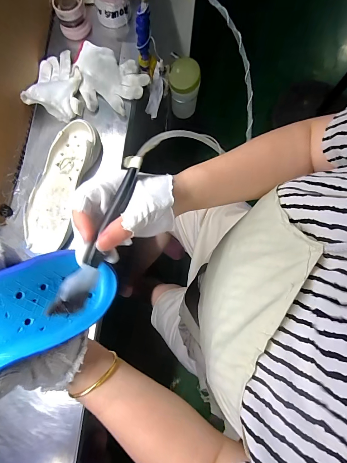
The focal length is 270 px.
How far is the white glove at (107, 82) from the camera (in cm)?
58.4
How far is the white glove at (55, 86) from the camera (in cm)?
57.6
